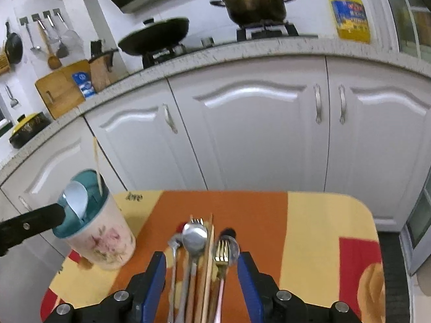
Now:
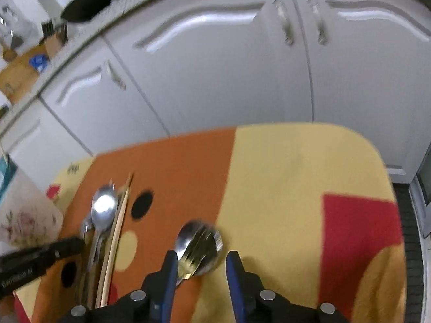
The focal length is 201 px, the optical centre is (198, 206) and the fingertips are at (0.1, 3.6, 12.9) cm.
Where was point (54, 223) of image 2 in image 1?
[131, 242]
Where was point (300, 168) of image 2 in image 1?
[326, 221]
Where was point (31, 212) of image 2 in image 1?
[118, 229]
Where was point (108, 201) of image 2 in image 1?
[200, 233]
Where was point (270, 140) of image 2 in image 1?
[309, 203]
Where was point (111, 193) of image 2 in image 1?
[202, 227]
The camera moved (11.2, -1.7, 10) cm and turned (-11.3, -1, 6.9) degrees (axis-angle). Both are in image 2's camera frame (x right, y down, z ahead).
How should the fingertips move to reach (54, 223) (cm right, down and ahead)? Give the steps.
Match in image 1: (131, 242)
Lens distortion: too large to triangulate
Estimated depth ≈ 24.9 cm
Right of the camera ≈ -22.0 cm
Down from the camera ≈ 2.6 cm
From the fingertips = (right, down, depth) - fingertips = (-22.0, 2.6, 24.9) - (0.1, 3.6, 12.9) = (-22.1, -1.0, 12.0) cm
Between the fingers? no
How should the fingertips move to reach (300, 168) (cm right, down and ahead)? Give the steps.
Match in image 1: (326, 221)
Lens distortion: too large to triangulate
Estimated depth ≈ 15.8 cm
Right of the camera ≈ 8.9 cm
Down from the camera ≈ -3.3 cm
From the fingertips = (right, down, depth) - fingertips = (8.9, -3.3, 15.8) - (0.1, 3.6, 12.9) = (8.8, -6.9, 2.9) cm
Between the fingers? no
